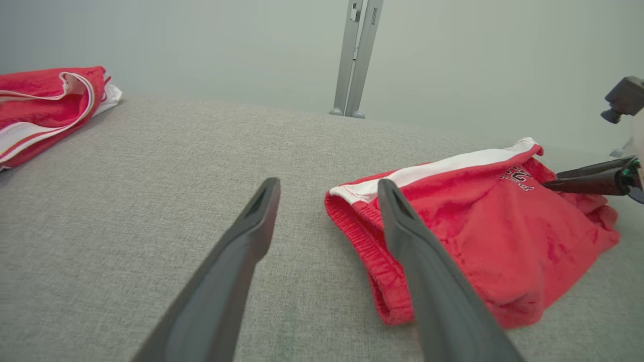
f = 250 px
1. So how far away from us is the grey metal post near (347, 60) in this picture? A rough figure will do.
0.64 m
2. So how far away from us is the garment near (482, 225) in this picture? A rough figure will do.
0.20 m
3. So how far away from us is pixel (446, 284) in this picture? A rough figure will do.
0.06 m
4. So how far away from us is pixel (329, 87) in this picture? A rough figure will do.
0.68 m
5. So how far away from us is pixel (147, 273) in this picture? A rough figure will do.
0.16 m
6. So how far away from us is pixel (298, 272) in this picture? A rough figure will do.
0.17 m
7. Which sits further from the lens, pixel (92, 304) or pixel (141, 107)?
pixel (141, 107)
